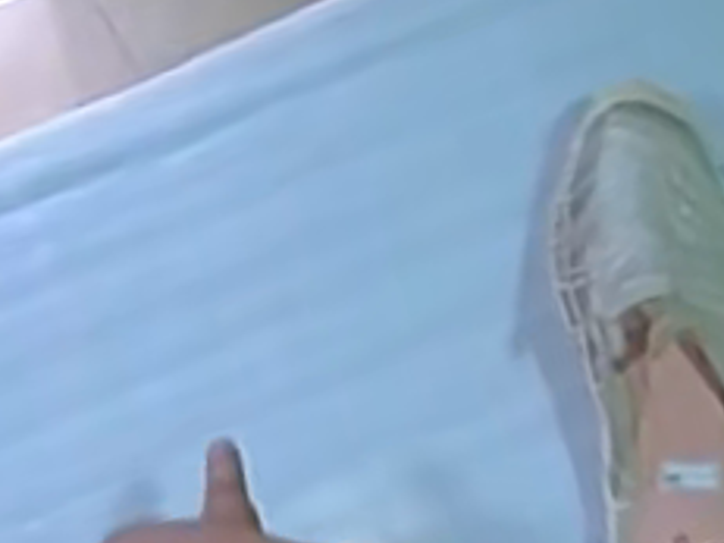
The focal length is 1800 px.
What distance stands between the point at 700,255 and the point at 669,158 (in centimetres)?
4.8

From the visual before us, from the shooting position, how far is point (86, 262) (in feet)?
2.71

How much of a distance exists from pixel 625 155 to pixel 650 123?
0.03 metres

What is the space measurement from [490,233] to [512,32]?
0.336ft

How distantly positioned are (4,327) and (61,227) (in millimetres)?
54

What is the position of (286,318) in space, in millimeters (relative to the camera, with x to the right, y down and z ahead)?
(-33, 21, 803)

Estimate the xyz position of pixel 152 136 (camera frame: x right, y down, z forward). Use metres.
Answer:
(-0.098, -0.063, 0.851)

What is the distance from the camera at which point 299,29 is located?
88.4 centimetres

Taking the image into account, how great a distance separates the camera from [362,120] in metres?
0.84

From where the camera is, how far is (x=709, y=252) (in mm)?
748

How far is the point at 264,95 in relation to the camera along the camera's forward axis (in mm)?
854

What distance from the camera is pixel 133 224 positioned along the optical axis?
2.726 feet

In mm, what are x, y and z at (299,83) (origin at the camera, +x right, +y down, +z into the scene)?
(-29, -88, 854)

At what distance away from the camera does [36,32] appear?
1.89 m

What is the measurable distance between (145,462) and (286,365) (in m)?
0.07

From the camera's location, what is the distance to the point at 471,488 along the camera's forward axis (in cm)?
74.6

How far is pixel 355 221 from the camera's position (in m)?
0.81

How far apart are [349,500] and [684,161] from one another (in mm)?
204
